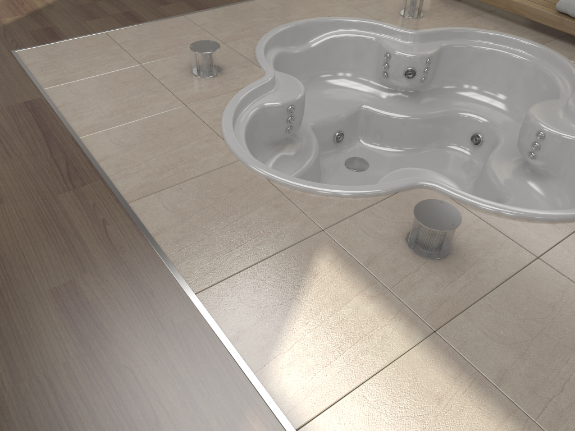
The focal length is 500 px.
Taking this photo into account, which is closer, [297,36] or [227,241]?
[227,241]

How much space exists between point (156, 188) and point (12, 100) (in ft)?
3.24

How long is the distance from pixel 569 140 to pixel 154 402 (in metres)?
2.10

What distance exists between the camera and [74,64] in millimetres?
2561

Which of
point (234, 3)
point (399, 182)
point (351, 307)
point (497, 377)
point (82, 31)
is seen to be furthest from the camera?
point (234, 3)

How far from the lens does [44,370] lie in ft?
4.19

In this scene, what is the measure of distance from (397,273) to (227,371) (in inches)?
23.9

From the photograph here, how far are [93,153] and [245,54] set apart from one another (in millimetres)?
1098

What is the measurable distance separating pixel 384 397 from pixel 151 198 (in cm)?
105

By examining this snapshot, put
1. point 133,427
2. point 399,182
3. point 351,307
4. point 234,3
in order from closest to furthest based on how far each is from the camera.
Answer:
point 133,427 → point 351,307 → point 399,182 → point 234,3

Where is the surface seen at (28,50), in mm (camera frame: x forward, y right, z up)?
(2661, -1382, 881)

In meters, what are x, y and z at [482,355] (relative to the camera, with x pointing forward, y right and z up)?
(1.35, 0.53, -0.38)

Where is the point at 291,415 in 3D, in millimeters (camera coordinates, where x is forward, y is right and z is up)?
(1209, 10, -486)

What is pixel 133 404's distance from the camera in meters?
1.22

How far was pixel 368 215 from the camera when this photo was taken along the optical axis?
5.76 ft

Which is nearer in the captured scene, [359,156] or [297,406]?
[297,406]

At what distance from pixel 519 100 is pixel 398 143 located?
0.75 metres

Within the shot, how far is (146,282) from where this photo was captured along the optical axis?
1.50 meters

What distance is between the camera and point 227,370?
129cm

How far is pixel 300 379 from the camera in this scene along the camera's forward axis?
1.28 metres

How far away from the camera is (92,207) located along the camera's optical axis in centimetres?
175

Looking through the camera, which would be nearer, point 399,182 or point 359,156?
point 399,182

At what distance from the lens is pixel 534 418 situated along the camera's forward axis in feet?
4.00
